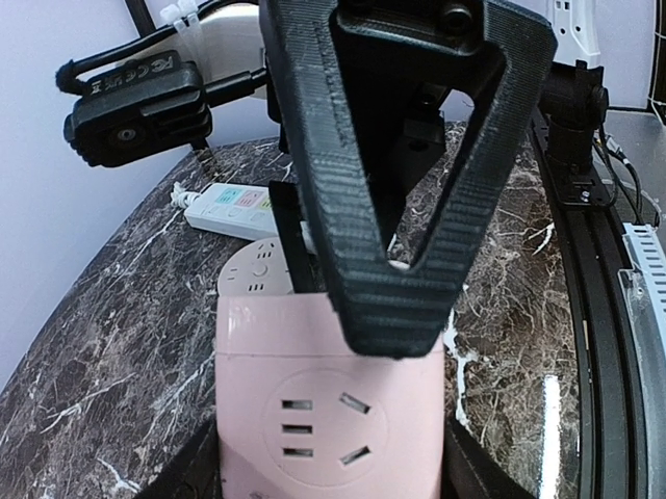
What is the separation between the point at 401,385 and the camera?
0.078 metres

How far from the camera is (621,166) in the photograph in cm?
35.7

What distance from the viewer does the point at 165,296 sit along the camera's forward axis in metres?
0.422

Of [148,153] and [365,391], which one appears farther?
[148,153]

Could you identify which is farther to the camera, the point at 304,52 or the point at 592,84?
the point at 592,84

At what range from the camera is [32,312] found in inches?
18.17

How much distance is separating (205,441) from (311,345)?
3.7 centimetres

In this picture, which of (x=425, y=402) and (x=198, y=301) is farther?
(x=198, y=301)

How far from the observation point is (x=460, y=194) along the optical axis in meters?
0.060

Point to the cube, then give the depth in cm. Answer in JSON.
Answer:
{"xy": [331, 406], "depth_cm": 7.8}

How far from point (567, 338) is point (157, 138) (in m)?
0.316

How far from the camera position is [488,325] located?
280 mm

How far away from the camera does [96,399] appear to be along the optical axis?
1.068 feet

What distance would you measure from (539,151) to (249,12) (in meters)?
0.474

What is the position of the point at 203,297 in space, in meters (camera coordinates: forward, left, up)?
(0.401, 0.142, -0.055)

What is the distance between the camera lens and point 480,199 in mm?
61

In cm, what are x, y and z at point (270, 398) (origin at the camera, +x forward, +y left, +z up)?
(8.1, 1.3, -3.6)
